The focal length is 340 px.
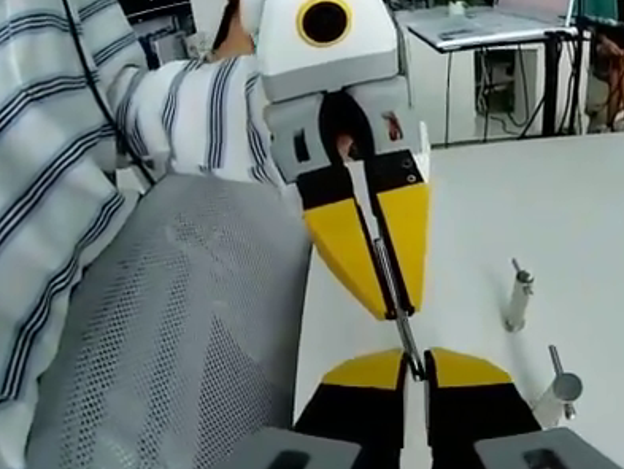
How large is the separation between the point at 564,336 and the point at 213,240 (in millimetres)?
326

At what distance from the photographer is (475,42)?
1.357 ft

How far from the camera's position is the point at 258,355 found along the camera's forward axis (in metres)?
0.298

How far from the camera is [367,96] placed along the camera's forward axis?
169 mm

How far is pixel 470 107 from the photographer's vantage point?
1.760 metres

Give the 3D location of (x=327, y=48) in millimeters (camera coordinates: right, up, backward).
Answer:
(4, 92, -151)

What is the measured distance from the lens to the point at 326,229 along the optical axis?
0.131 meters

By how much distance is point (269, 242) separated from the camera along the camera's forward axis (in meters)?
0.366

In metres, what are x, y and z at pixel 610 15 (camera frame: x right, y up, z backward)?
(1.339, 1.044, -0.851)

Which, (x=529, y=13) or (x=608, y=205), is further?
(x=529, y=13)

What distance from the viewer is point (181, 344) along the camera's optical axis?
0.251 metres

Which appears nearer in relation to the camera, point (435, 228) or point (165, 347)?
point (165, 347)

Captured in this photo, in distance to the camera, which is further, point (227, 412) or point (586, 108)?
point (586, 108)

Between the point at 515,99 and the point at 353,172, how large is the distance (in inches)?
84.06

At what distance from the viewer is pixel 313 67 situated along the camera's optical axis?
0.523ft

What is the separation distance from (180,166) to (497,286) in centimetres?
32.0

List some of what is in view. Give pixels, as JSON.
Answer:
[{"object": "mesh chair", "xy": [173, 355]}, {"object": "thin cotter pin", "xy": [402, 328]}]

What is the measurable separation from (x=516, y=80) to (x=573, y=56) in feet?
1.873
